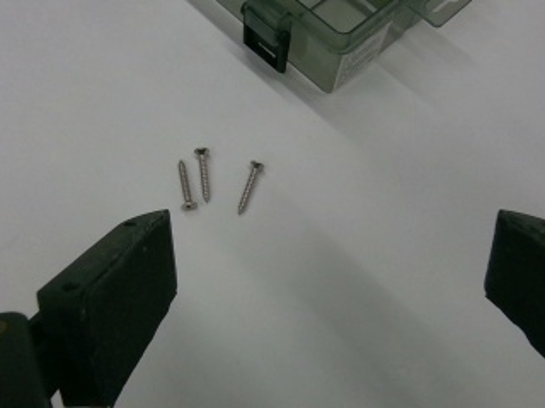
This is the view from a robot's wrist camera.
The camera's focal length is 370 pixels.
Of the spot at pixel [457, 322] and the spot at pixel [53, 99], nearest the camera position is the spot at pixel [457, 322].
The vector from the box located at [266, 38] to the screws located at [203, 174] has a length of 69 mm.
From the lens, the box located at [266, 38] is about 169 mm away.
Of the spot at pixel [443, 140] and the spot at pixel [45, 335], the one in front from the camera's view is the spot at pixel [45, 335].
